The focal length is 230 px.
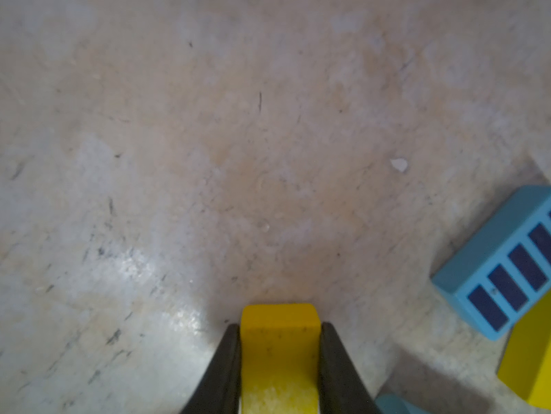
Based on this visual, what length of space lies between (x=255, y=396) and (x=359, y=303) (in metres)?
0.05

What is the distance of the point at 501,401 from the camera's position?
0.11 meters

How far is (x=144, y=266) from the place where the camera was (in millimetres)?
96

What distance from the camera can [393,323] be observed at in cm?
10.6

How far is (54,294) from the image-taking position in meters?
0.10

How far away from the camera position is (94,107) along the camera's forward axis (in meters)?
0.09

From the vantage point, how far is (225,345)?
81 mm

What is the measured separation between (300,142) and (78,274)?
0.10m

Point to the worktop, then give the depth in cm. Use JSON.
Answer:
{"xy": [194, 143], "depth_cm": 9.2}

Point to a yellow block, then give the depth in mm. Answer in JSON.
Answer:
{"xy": [281, 359], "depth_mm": 84}

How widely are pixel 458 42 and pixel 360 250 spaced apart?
90 mm

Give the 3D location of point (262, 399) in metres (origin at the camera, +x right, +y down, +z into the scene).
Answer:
(-0.004, 0.065, 0.084)

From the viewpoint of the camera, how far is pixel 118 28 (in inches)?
3.38

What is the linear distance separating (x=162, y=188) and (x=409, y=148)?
103 mm

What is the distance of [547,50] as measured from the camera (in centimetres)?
9.7

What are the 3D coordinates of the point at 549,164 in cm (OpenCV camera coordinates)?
(12.3, -1.8, 10.2)
